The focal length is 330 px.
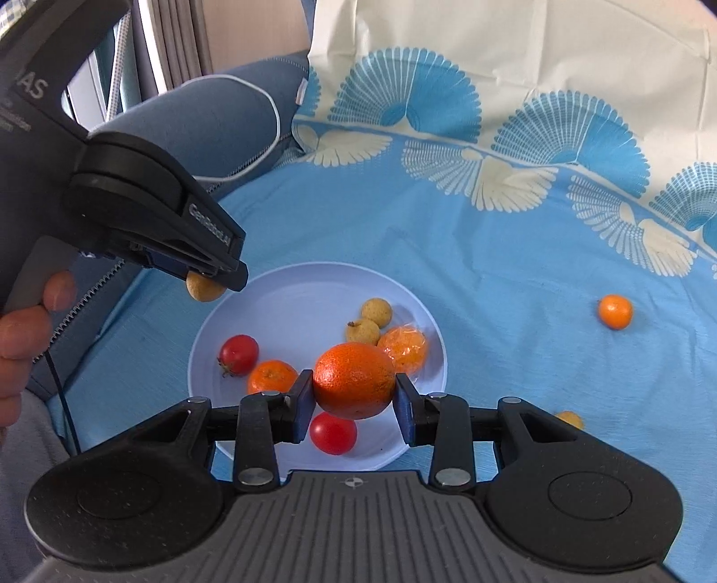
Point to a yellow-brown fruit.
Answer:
(570,419)

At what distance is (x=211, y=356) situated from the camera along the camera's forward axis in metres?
0.246

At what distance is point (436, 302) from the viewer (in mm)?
297

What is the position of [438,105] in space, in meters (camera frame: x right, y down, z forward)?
(0.133, -0.312, 0.461)

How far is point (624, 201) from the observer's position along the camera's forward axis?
0.374 meters

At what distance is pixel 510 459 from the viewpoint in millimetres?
69

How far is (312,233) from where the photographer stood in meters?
0.363

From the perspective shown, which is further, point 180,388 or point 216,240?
point 180,388

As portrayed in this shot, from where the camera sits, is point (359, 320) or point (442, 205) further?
point (442, 205)

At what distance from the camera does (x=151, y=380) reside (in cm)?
24.3

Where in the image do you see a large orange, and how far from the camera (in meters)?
[354,386], 0.114 meters

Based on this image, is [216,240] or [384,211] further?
[384,211]

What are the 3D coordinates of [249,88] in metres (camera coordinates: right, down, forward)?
(-0.158, -0.316, 0.409)

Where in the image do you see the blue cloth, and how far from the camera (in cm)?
(493, 277), 31.8 cm

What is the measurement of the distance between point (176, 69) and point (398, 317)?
2.934 ft

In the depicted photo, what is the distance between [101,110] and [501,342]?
45.90 inches

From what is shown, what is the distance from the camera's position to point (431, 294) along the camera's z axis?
0.304 meters

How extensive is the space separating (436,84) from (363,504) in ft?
1.834

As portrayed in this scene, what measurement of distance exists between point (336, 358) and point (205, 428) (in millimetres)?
56

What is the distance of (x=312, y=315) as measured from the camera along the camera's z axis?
0.930 feet
